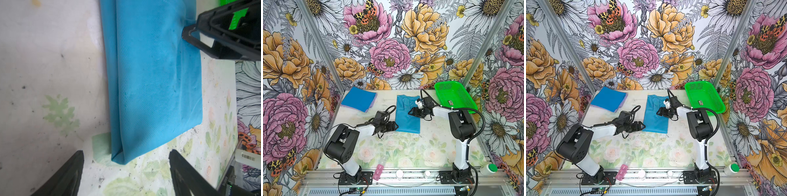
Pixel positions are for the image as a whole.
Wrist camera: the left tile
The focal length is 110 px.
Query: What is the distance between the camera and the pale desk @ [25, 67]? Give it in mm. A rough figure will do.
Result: 77 mm
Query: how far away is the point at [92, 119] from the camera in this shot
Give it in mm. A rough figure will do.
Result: 108 mm
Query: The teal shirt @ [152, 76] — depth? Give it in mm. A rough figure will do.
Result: 123 mm
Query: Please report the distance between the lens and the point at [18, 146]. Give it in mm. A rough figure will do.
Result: 76 mm
